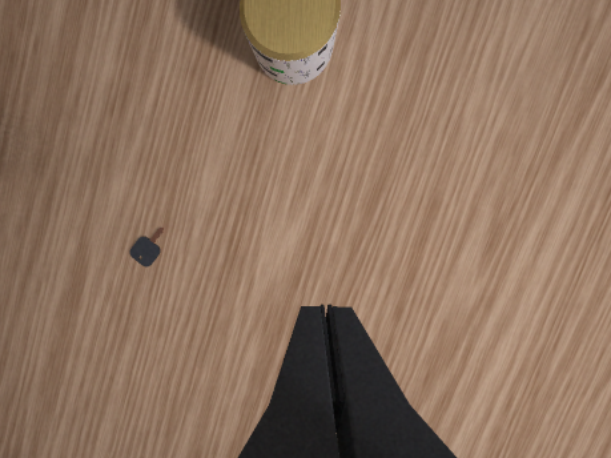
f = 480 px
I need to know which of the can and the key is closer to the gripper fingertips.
The can

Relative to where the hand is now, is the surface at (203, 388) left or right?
Left

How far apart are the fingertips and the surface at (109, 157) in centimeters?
40.5 cm

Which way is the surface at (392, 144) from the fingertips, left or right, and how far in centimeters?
10.7 cm to the right

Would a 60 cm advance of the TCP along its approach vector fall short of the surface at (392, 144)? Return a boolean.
False

